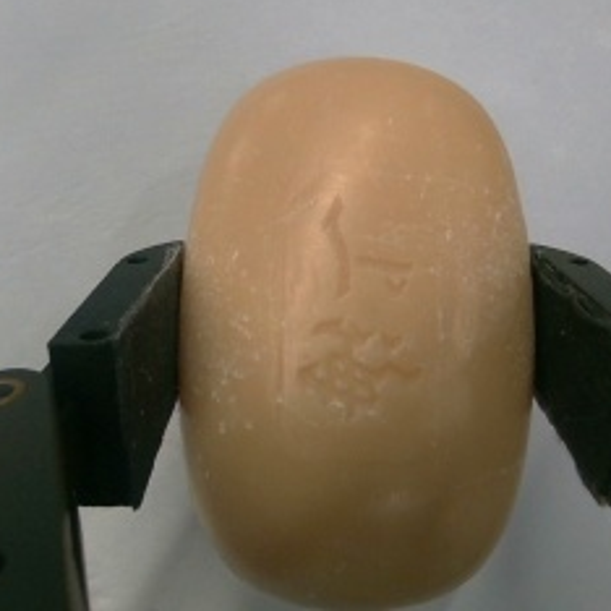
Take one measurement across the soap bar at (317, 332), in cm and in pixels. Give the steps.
Real size ≈ 5.7 cm
Opposite edges: (181, 332), (531, 332)
Size in pixels = 531 - 181 = 350 px
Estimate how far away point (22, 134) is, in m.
0.140
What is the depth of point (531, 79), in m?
0.140
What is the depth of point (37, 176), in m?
0.138
